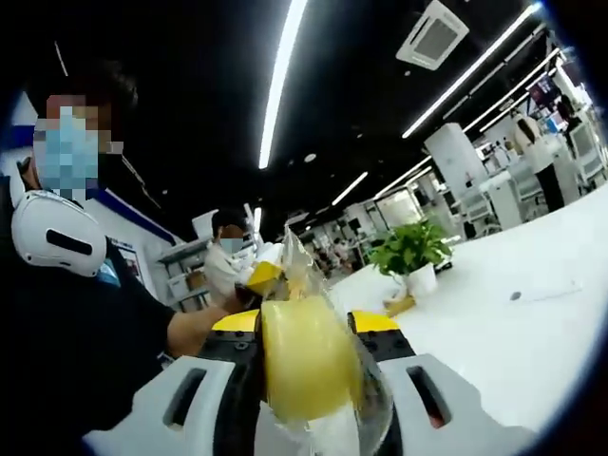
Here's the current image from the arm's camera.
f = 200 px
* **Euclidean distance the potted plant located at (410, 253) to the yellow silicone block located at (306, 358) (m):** 0.72
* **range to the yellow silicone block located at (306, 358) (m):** 0.07
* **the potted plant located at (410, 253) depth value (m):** 0.67
